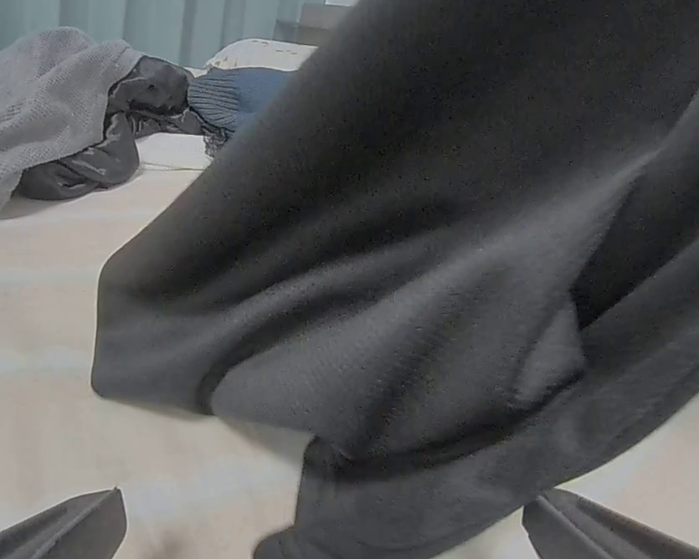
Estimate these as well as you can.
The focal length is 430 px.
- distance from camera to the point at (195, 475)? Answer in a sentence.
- Its depth is about 142 millimeters.
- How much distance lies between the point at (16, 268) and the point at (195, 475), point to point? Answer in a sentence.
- That's roughly 174 millimeters.
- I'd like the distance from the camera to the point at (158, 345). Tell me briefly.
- Somewhere near 145 millimeters.
